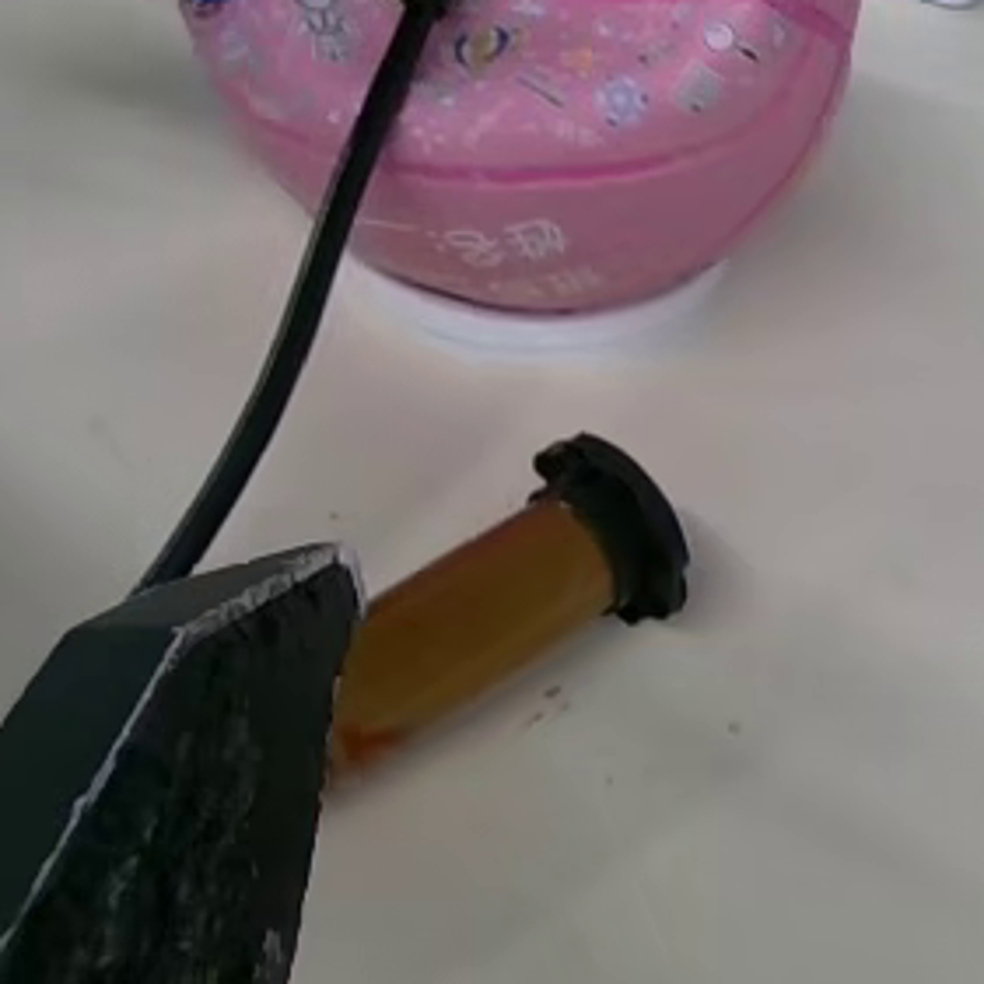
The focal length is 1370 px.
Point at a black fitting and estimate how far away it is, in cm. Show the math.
Location: (593, 474)
Opposite edges: (557, 441), (678, 608)
Size in pixels = √((678 − 557)² + (608 − 441)²) = 206 px
True size ≈ 4.5 cm
Distance from the camera = focal length × true size ÷ size in pixels = 1370 × 4.5 ÷ 206 = 29.9 cm
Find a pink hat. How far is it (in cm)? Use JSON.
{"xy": [632, 85], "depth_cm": 30.1}
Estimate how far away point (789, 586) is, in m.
0.323
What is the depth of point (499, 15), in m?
0.317
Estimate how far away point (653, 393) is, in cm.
37.0
